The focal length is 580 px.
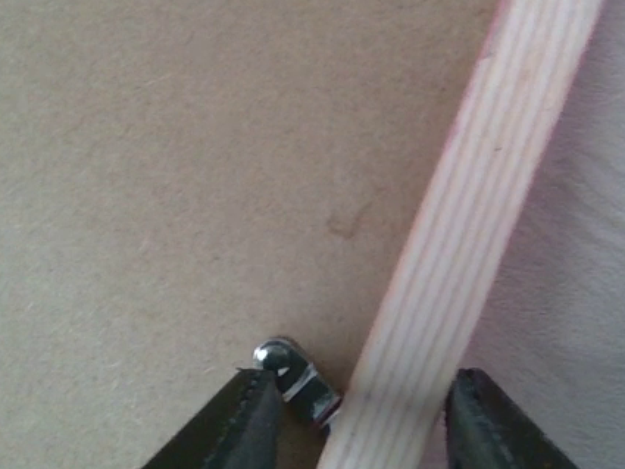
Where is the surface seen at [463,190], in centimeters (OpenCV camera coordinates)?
(2.3, -0.7, 8.6)

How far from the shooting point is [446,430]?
0.09m

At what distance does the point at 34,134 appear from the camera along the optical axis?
0.11 m

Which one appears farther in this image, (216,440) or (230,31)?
(230,31)

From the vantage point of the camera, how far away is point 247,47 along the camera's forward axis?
10.7 cm

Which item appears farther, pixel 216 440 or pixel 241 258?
pixel 241 258

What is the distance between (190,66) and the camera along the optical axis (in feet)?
0.36

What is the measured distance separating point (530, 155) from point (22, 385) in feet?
0.33

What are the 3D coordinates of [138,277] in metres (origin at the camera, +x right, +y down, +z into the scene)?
(-0.032, 0.008, 0.111)

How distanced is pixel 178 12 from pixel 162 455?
0.259ft

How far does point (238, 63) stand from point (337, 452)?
0.07 m

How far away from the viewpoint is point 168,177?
0.11 m

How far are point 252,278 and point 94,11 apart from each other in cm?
6.0

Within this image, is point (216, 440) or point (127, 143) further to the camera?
point (127, 143)

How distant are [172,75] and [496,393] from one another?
0.08 m

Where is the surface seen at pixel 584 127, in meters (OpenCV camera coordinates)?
(0.047, -0.019, 0.096)

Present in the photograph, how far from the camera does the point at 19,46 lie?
11.4cm

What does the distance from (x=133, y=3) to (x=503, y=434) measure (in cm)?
9.8

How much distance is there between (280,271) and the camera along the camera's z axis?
10.8cm

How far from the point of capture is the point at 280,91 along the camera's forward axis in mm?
107

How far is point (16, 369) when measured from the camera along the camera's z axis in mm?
115
